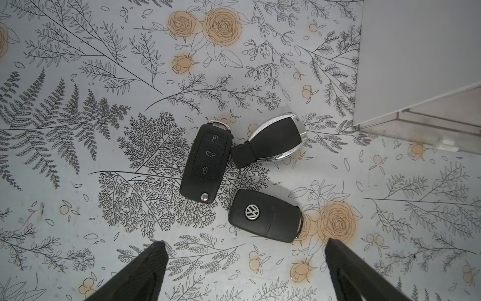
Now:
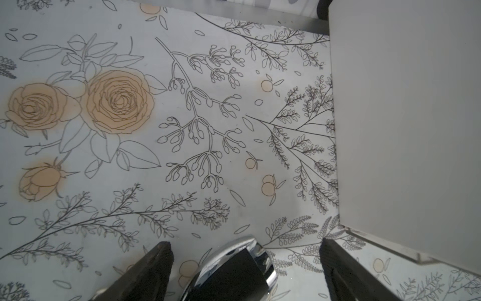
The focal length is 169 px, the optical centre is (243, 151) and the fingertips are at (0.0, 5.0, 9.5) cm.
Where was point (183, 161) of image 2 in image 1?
[255, 67]
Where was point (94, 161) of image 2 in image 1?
[207, 58]
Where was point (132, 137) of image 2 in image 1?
[228, 48]
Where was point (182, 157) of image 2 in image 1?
[255, 64]
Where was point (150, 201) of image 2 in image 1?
[235, 86]
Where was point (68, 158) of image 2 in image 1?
[195, 54]
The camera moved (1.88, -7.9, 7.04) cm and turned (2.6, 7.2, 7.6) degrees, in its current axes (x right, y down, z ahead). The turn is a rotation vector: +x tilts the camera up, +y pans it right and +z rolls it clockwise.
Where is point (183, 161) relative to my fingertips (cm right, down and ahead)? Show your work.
Same point in image 1: (255, 67)
Lens distortion: small, but non-square pixels can throw off triangulation
Depth ≈ 10.8 cm
Right of the camera = (x − centre x) × depth ÷ focal length = (183 − 243) × 10.8 ÷ 169 = -3.8 cm
Down from the camera = (y − centre y) × depth ÷ focal length = (161 − 151) × 10.8 ÷ 169 = 0.6 cm
From the fingertips = (right, down, depth) − fingertips = (-3.8, 0.6, 10.8) − (0.0, 5.0, 9.5) = (-3.8, -4.4, 1.3) cm
If I closed now, would that point be between the fingertips? no
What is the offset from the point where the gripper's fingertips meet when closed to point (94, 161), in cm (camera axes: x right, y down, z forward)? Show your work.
Same point in image 1: (207, 58)
Lens distortion: small, but non-square pixels can throw off triangulation
Depth ≈ 9.9 cm
Right of the camera = (x − centre x) × depth ÷ focal length = (94 − 243) × 9.9 ÷ 169 = -8.7 cm
Down from the camera = (y − centre y) × depth ÷ focal length = (161 − 151) × 9.9 ÷ 169 = 0.6 cm
From the fingertips = (right, down, depth) − fingertips = (-8.7, 0.6, 9.9) − (0.0, 5.0, 9.5) = (-8.7, -4.4, 0.4) cm
If I closed now, would that point be between the fingertips? no
